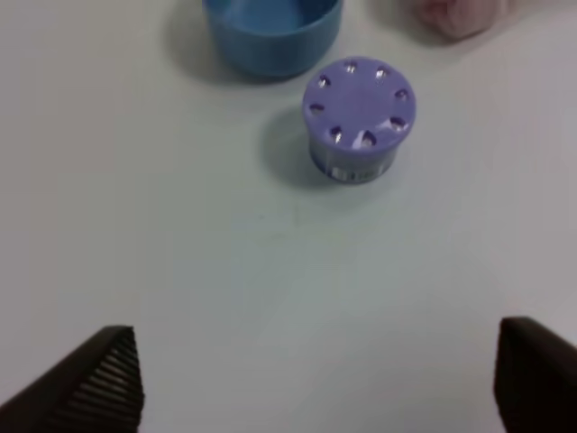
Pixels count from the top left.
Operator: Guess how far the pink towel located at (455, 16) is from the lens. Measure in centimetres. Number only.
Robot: 39.3
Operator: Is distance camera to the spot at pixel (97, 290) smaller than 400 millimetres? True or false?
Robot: true
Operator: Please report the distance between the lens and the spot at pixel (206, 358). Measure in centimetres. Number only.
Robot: 31.2
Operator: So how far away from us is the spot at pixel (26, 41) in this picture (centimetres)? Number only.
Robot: 42.1
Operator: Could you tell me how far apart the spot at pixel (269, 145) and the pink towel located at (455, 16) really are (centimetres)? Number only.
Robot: 16.2
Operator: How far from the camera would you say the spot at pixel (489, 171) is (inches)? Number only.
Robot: 14.3
